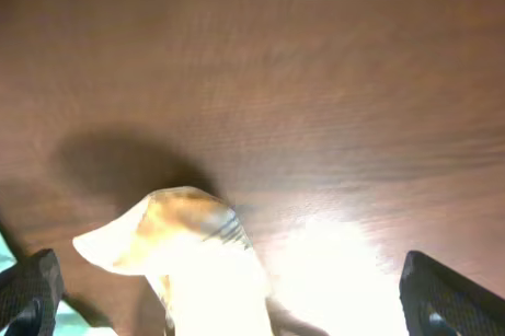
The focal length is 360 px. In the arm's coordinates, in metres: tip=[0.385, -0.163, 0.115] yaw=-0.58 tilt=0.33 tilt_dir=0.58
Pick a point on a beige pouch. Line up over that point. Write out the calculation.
Beige pouch: at (181, 237)
Going straight down, the gripper lands at: (206, 169)
Error right in the picture ≈ -0.015 m
Error up in the picture ≈ -0.023 m
Picture right, in the arm's axes = (cos(yaw), sin(yaw)) = (cos(-0.58), sin(-0.58)) = (0.836, -0.548)
Picture up, in the arm's axes = (-sin(yaw), cos(yaw)) = (0.548, 0.836)
Move = error right × picture right + error up × picture up = -0.015 × (0.836, -0.548) + (-0.023) × (0.548, 0.836) = (-0.025, -0.011) m
Target = tip + move = (0.385, -0.163) + (-0.025, -0.011) = (0.360, -0.174) m
Length of the move = √((-0.025)² + (-0.011)²) = 0.027 m
Already lined up (within 0.02 m)? 0.027 ≥ 0.02, so no
